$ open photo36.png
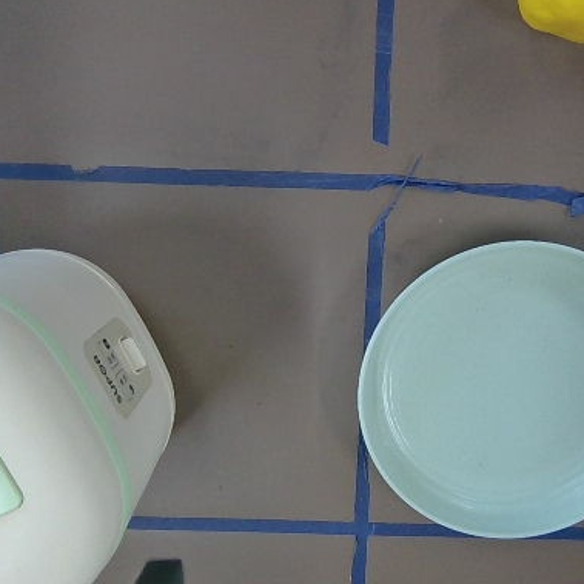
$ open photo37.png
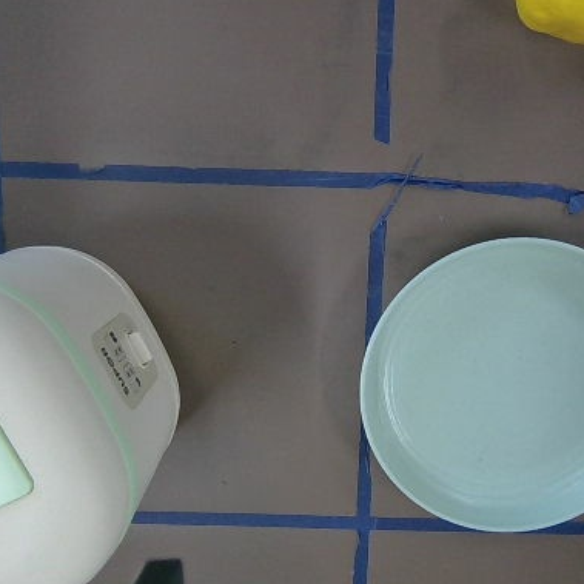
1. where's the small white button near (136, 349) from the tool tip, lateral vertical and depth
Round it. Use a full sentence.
The arm brings its fingertips to the small white button near (136, 349) by translating the gripper 5 inches left, 1 inch up and 9 inches forward.
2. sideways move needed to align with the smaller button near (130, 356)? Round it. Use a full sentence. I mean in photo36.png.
Centering the tool tip on the smaller button near (130, 356) calls for a sideways translation of 5 inches left.
